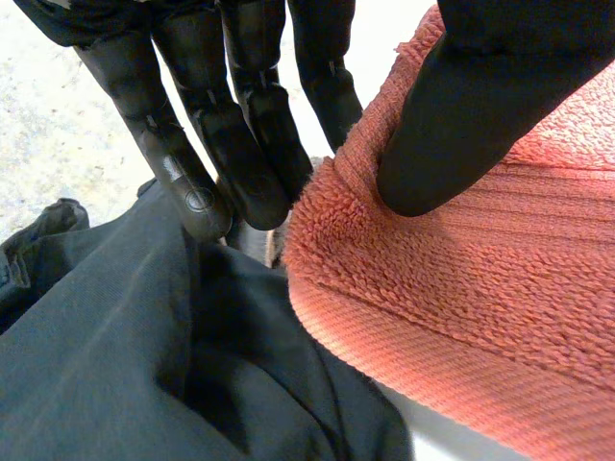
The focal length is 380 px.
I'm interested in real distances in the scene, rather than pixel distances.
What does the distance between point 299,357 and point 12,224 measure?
529mm

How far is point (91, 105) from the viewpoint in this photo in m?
0.512

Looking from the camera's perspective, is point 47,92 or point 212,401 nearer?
point 212,401

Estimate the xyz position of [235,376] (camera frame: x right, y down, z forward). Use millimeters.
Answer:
(-26, 51, 135)

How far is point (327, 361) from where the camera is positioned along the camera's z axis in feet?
0.514

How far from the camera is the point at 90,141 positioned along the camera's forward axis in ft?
1.707

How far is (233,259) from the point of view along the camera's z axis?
0.194 m

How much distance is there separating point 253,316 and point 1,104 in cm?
51.1

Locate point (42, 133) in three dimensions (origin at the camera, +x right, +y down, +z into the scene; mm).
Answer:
(-353, -133, 496)

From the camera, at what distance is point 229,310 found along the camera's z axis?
6.91 inches

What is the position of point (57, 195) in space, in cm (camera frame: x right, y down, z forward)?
(-34.8, -5.3, 51.7)

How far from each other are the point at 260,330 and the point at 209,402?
0.047 meters

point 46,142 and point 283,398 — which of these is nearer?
point 283,398

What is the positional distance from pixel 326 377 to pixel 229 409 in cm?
4.3

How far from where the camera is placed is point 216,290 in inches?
7.13

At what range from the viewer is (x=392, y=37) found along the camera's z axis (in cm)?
42.1

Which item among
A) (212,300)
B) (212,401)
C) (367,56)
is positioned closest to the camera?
(212,401)

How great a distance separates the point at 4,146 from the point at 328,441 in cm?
56.8

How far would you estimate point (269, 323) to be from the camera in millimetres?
171

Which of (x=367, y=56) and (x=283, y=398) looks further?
(x=367, y=56)

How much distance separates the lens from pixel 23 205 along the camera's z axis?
503 mm

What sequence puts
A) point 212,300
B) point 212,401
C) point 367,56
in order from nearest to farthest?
point 212,401, point 212,300, point 367,56

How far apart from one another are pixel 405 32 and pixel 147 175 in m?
0.399
